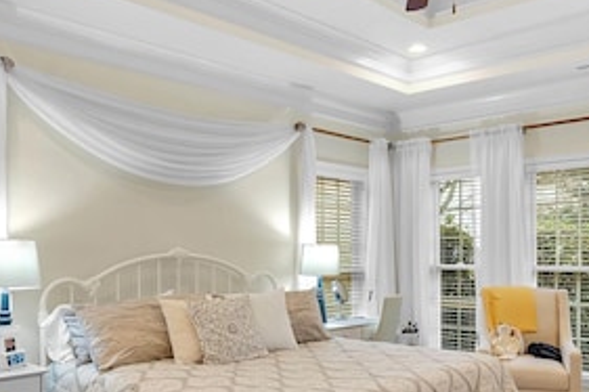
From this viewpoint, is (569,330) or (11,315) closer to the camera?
(11,315)

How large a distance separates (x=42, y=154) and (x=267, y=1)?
1.70 meters

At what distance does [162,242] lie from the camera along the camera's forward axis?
4.61 m

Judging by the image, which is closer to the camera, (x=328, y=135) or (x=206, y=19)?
(x=206, y=19)

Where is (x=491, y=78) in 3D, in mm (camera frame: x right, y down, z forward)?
(1617, -944, 5306)

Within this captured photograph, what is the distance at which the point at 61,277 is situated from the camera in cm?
404

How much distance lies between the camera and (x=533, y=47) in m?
4.95

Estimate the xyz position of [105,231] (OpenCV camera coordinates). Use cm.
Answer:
(-124, 25, 430)

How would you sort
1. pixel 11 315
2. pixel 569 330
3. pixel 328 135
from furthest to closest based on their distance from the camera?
1. pixel 328 135
2. pixel 569 330
3. pixel 11 315

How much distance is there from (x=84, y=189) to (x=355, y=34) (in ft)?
7.25

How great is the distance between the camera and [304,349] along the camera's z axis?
13.4 feet

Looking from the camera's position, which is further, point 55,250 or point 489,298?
point 489,298

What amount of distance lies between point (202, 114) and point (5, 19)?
1494 millimetres

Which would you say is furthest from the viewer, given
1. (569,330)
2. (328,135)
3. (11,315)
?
(328,135)

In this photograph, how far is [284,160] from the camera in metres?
5.50

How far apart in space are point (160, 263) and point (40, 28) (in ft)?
5.49

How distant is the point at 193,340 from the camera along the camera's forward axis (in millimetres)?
3640

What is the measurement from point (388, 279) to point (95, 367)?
11.0 feet

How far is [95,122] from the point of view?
13.8 ft

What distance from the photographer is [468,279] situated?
6.03m

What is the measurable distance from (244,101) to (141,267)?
5.24 feet

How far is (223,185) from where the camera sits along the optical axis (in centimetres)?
502

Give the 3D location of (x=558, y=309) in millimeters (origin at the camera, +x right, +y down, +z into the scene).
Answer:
(2060, 887, 4876)
